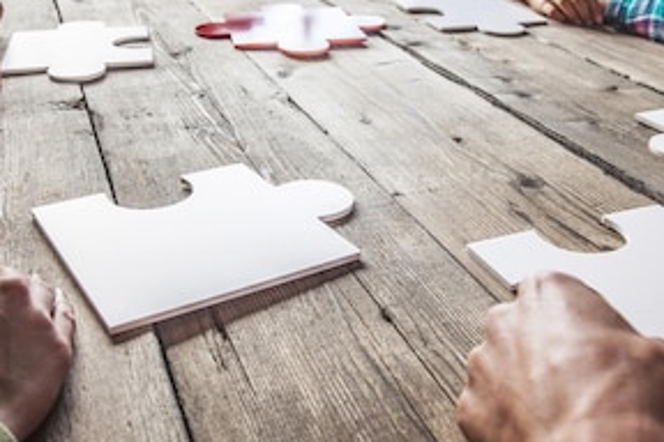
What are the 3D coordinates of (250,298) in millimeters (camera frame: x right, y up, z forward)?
(-70, -66, 664)

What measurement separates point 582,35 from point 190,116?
0.84 m

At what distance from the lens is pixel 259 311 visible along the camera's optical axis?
0.65 metres

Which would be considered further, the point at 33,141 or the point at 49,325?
the point at 33,141

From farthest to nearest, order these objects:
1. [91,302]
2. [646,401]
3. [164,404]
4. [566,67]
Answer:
[566,67] > [91,302] > [164,404] > [646,401]

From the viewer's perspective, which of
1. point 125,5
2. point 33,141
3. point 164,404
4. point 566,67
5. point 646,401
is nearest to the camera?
point 646,401

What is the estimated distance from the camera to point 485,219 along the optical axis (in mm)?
803

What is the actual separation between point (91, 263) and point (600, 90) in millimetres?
848

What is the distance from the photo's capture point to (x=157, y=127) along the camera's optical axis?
1.01 metres

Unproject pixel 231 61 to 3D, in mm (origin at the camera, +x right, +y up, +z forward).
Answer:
(-166, 269, 1286)

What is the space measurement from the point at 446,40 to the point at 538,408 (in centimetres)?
108

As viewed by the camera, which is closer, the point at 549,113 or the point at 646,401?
the point at 646,401

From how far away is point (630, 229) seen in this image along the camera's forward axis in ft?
2.48

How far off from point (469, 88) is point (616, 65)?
1.02 feet

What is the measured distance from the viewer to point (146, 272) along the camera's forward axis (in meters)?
0.68

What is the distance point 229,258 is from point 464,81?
0.66 metres

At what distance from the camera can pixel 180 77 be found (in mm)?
1206

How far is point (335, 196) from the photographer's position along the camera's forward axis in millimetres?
817

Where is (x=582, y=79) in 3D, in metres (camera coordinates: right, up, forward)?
(0.41, 0.23, 1.24)

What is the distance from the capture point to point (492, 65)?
51.5 inches

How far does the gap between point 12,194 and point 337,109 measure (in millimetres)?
451

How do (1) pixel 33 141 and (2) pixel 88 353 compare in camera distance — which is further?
(1) pixel 33 141

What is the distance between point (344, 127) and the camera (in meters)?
1.03
